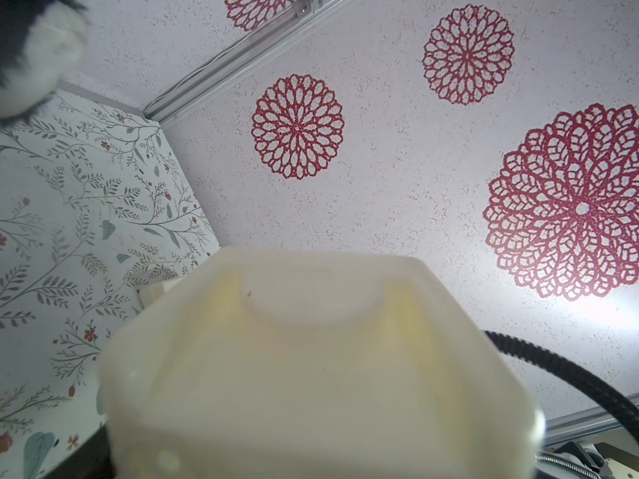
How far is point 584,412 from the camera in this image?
700 millimetres

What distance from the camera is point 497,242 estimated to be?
63.4 cm

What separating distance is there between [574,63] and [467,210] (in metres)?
0.319

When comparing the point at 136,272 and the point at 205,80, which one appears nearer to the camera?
the point at 136,272

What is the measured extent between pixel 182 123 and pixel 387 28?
49.4cm

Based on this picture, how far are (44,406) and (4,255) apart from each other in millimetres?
125

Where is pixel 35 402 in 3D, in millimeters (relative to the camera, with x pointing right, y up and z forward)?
(-227, -122, 194)

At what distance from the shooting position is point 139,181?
41.6 centimetres

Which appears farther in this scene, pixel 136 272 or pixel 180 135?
pixel 180 135

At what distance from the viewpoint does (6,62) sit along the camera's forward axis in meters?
0.080

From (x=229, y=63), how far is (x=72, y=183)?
0.405m

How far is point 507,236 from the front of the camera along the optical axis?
63.1 centimetres

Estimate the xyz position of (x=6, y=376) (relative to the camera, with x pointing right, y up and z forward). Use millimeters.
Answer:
(-239, -99, 184)

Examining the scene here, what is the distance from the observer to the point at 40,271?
0.232 m

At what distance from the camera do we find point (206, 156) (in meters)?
0.626

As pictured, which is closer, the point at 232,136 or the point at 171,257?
the point at 171,257

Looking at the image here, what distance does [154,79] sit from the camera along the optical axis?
0.493 m

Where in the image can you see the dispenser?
(306,374)
